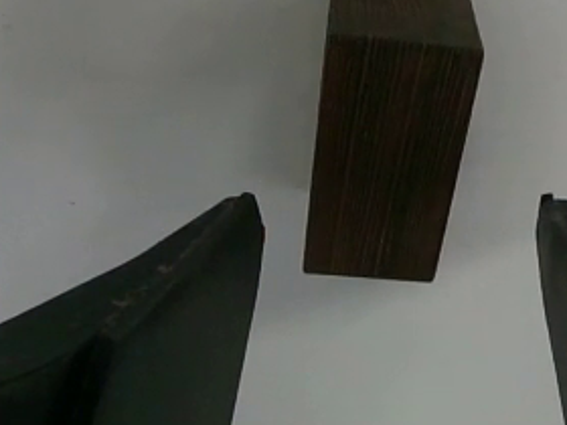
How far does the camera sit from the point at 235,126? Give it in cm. 19.1 centimeters
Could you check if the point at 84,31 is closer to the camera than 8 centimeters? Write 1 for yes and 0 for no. 0
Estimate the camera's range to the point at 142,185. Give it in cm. 20.4 centimeters
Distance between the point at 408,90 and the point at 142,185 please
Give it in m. 0.082 meters
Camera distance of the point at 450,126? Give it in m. 0.152 meters
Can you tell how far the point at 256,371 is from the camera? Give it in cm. 24.4 centimeters
